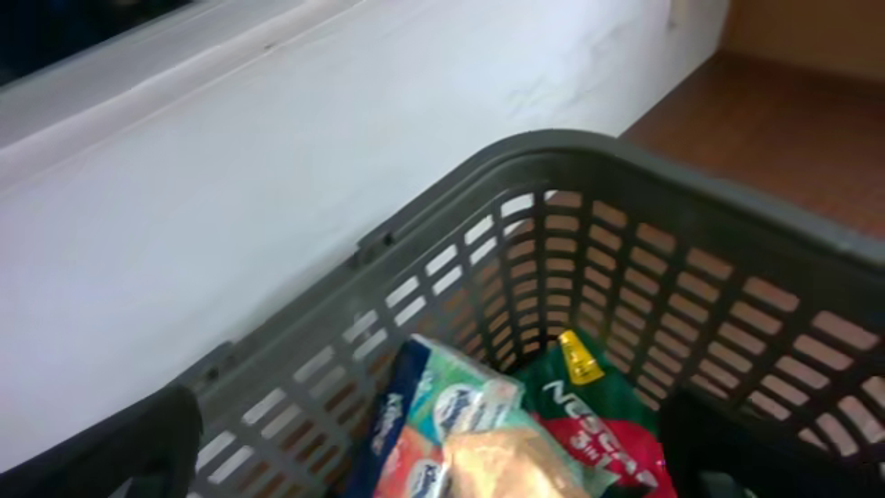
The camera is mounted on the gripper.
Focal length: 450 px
**Question:** Must the jaws be moved left so they line up with the yellow tag at column 578, row 357?
**Answer:** no

**Question:** Estimate the sideways and vertical offset of the beige bag at column 502, row 464 from the gripper's line of sight. Use centimetres. Roughly is fine. Don't use digits.
**Answer:** four centimetres right, then sixteen centimetres down

**Question:** Please say distance from gripper finger tip until the container at column 596, row 157. Use centimetres. Roughly is fine. Don't use digits.
**Answer:** twenty-four centimetres

